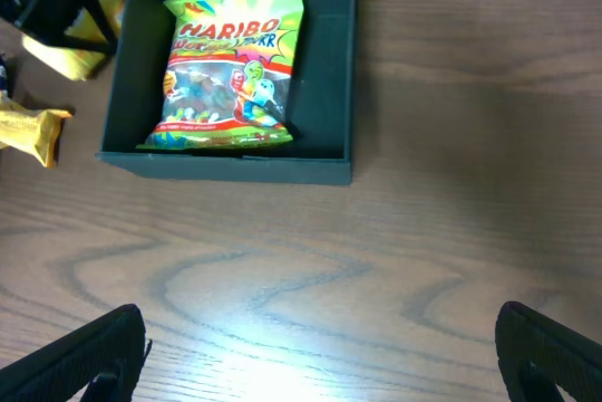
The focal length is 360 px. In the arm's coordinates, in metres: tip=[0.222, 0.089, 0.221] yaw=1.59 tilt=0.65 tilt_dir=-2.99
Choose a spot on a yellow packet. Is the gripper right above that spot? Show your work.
Yellow packet: at (19, 127)
Spot straight below the gripper: (340, 293)
Gap right in the image ≈ -0.306 m
Gap up in the image ≈ 0.152 m
Image right, in the arm's axes = (cos(yaw), sin(yaw)) = (cos(1.59), sin(1.59)) = (-0.019, 1.000)
Image up, in the arm's axes = (-sin(yaw), cos(yaw)) = (-1.000, -0.019)
Move = gap right · image right + gap up · image up = -0.306 · (-0.019, 1.000) + 0.152 · (-1.000, -0.019) = (-0.146, -0.309) m
Goal = tip + move = (0.222, 0.089) + (-0.146, -0.309) = (0.076, -0.220) m
Length of the move = √((-0.146)² + (-0.309)²) = 0.342 m
Lined up (within 0.02 m)? 0.342 ≥ 0.02, so no
